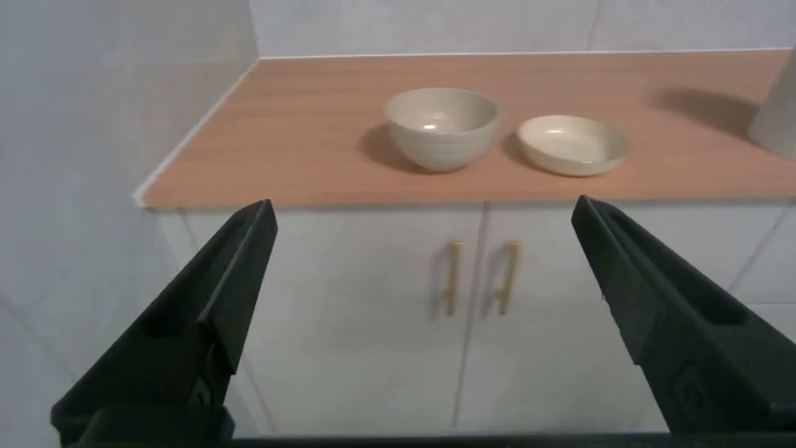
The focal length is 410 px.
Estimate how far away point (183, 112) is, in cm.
57.2
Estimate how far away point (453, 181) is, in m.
0.495
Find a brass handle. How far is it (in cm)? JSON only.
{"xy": [515, 242], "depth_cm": 54.2}
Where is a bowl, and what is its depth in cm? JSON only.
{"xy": [443, 120], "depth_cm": 56.2}
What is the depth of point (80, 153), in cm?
40.2
